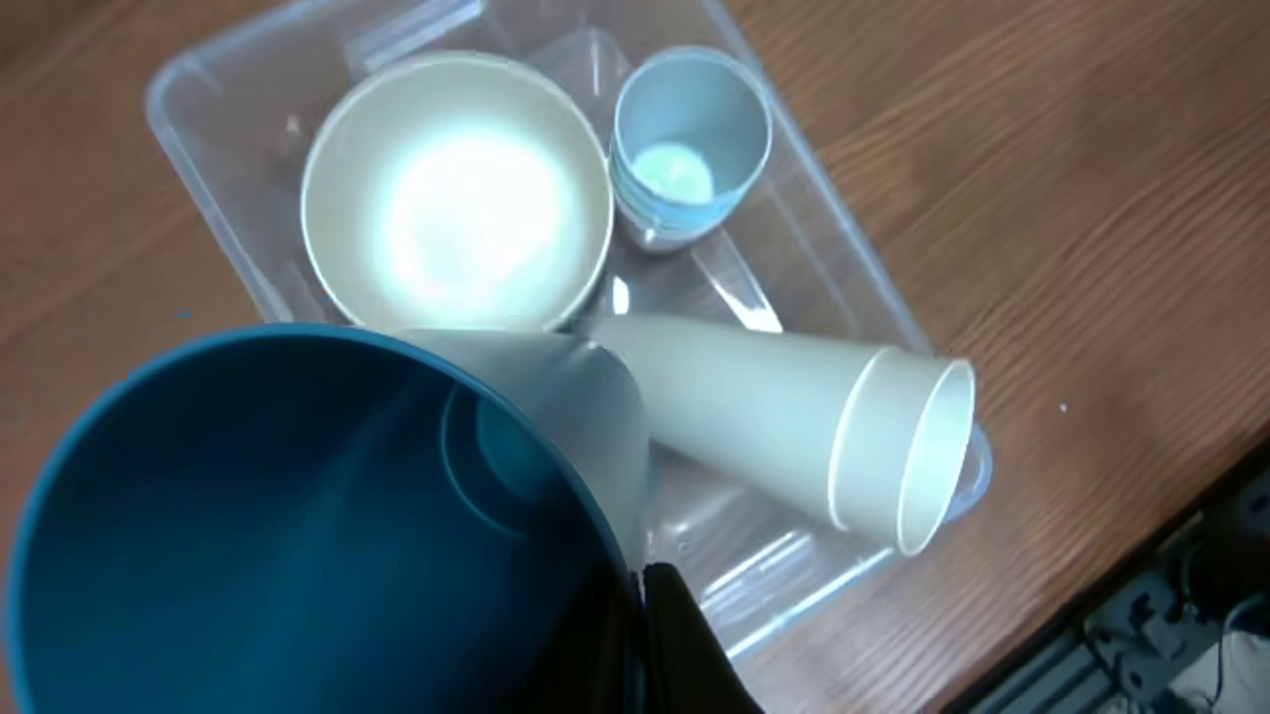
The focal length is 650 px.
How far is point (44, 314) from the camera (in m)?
0.422
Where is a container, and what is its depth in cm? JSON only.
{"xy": [782, 274], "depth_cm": 45.8}
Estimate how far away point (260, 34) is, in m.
0.306
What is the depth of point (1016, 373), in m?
0.466
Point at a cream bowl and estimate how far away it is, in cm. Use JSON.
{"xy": [457, 195], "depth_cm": 41.4}
